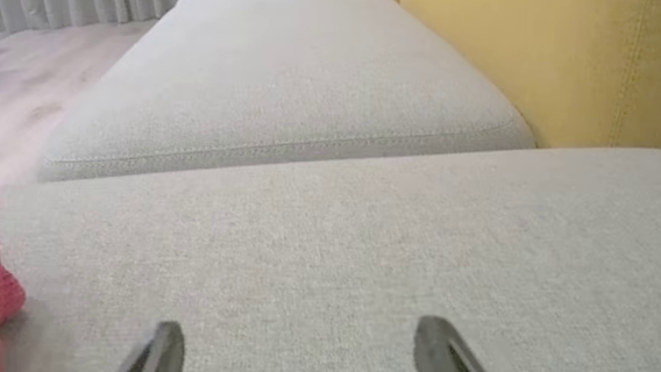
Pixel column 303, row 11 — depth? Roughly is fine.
approximately 1113 mm
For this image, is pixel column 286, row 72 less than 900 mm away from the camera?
yes
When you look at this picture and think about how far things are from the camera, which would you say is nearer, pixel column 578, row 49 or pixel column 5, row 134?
pixel column 578, row 49
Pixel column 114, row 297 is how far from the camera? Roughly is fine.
approximately 261 mm
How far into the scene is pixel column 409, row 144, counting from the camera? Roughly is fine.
approximately 607 mm
